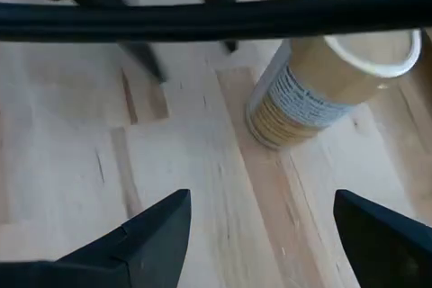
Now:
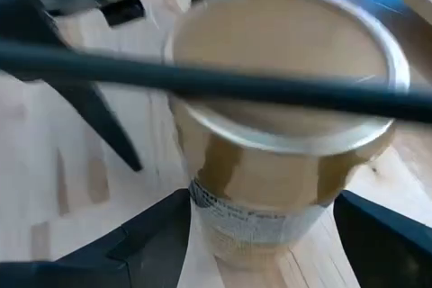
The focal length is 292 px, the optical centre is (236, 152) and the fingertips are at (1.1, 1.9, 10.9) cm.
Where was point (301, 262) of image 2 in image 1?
[299, 172]
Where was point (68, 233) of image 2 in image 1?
[141, 140]
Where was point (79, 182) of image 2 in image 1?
[143, 98]
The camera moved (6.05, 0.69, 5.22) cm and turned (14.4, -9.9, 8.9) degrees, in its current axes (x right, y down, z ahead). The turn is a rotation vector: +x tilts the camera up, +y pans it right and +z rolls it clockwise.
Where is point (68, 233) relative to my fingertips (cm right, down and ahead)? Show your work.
Same point in image 1: (141, 140)
Lens distortion: small
With the camera's turn undone = (141, 140) rotated by (-14.4, 9.9, -8.9) degrees = (198, 224)
Parallax in x = 198 - 68 = 130 px
Pixels from centre = 198 - 236 = -38 px
Depth = (focal length * move right - pixels from centre * move ahead) / parallax = (292 * 6.05 - (-38) * 5.22) / 130 = (1766.6 - (-198.36)) / 130 = 1964.96 / 130 = 15.1 cm
Right of the camera = (x - centre x) * depth / focal length = (68 - 236) * 15.1 / 292 = -8.7 cm
Down from the camera = (y - centre y) * depth / focal length = (233 - 152) * 15.1 / 292 = 4.2 cm
From the fingertips = (right, down, depth) - fingertips = (-8.7, 4.2, 15.1) - (1.1, 1.9, 10.9) = (-9.8, 2.3, 4.2) cm
If I closed now, would that point be between the fingertips? no
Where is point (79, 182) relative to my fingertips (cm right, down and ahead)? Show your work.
Same point in image 1: (143, 98)
Lens distortion: small
With the camera's turn undone = (143, 98) rotated by (-14.4, 9.9, -8.9) degrees = (196, 183)
Parallax in x = 196 - 79 = 117 px
Pixels from centre = 196 - 236 = -40 px
Depth = (focal length * move right - pixels from centre * move ahead) / parallax = (292 * 6.05 - (-40) * 5.22) / 117 = (1766.6 - (-208.8)) / 117 = 1975.4 / 117 = 16.9 cm
Right of the camera = (x - centre x) * depth / focal length = (79 - 236) * 16.9 / 292 = -9.1 cm
Down from the camera = (y - centre y) * depth / focal length = (182 - 152) * 16.9 / 292 = 1.7 cm
From the fingertips = (right, down, depth) - fingertips = (-9.1, 1.7, 16.9) - (1.1, 1.9, 10.9) = (-10.2, -0.2, 6.0) cm
If I closed now, would that point be between the fingertips? no
